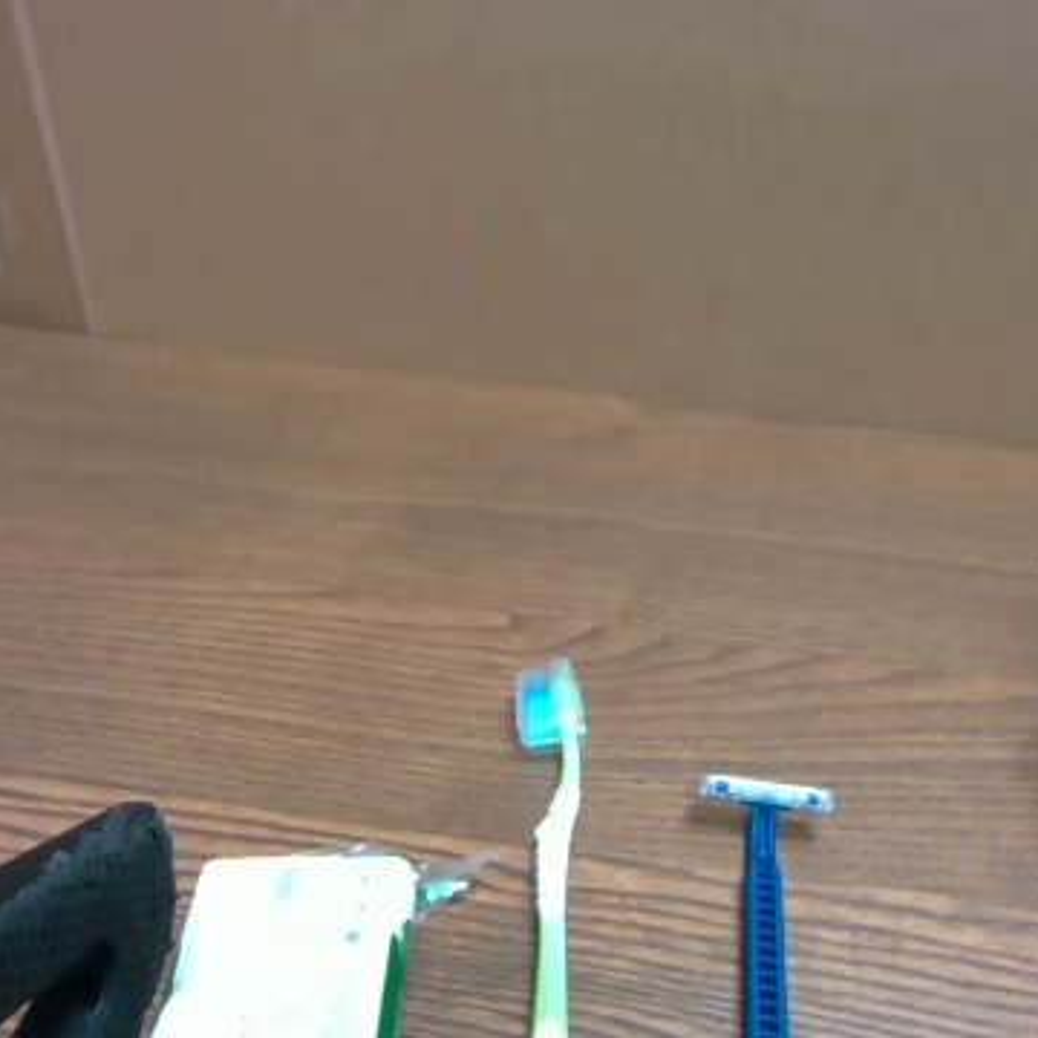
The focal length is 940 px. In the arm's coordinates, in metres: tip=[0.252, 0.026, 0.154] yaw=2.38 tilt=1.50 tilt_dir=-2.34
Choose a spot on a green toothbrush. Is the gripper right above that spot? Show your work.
Green toothbrush: at (552, 710)
Spot straight below the gripper: below the picture
Error right in the picture ≈ -0.017 m
Error up in the picture ≈ 0.196 m
Picture right, in the arm's axes = (cos(yaw), sin(yaw)) = (cos(2.38), sin(2.38)) = (-0.724, 0.690)
Picture up, in the arm's axes = (-sin(yaw), cos(yaw)) = (-0.690, -0.724)
Move = error right × picture right + error up × picture up = -0.017 × (-0.724, 0.690) + 0.196 × (-0.690, -0.724) = (-0.123, -0.154) m
Goal = tip + move = (0.252, 0.026) + (-0.123, -0.154) = (0.129, -0.128) m
Distance to move = √((-0.123)² + (-0.154)²) = 0.197 m
Lined up (within 0.02 m)? 0.197 ≥ 0.02, so no
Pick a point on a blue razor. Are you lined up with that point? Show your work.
Blue razor: at (774, 797)
Spot straight below the gripper: below the picture
Error right in the picture ≈ 0.060 m
Error up in the picture ≈ 0.158 m
Picture right, in the arm's axes = (cos(yaw), sin(yaw)) = (cos(2.38), sin(2.38)) = (-0.724, 0.690)
Picture up, in the arm's axes = (-sin(yaw), cos(yaw)) = (-0.690, -0.724)
Move = error right × picture right + error up × picture up = 0.060 × (-0.724, 0.690) + 0.158 × (-0.690, -0.724) = (-0.152, -0.073) m
Goal = tip + move = (0.252, 0.026) + (-0.152, -0.073) = (0.100, -0.047) m
Distance to move = √((-0.152)² + (-0.073)²) = 0.169 m
Lined up (within 0.02 m)? 0.169 ≥ 0.02, so no
